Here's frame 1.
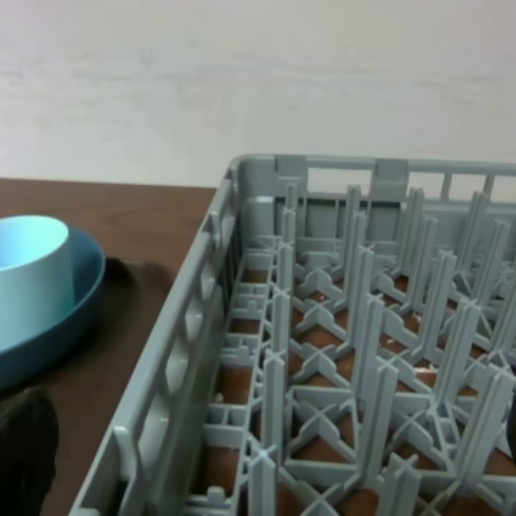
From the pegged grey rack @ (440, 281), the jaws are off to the left as seen in the photo.
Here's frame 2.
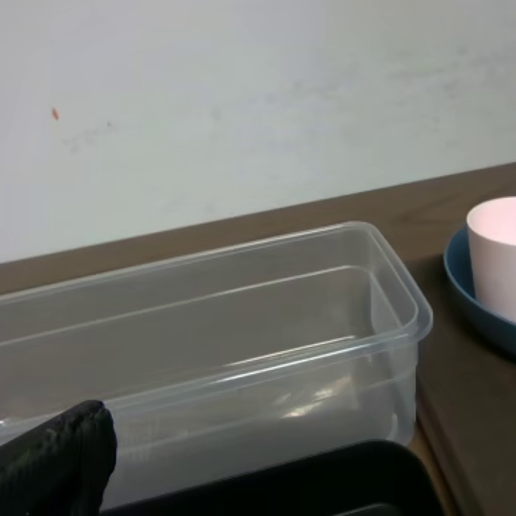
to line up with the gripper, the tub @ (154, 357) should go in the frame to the right.
